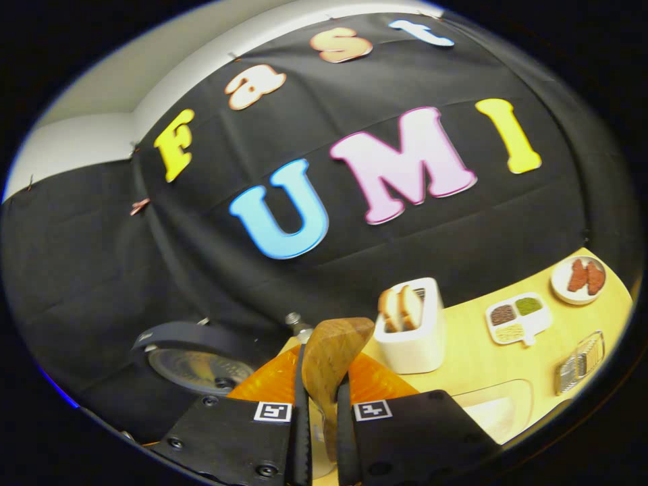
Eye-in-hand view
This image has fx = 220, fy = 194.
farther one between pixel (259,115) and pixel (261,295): Pixel (261,295)
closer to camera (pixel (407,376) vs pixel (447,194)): Pixel (407,376)
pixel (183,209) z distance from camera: 33 in
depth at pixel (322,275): 28 in
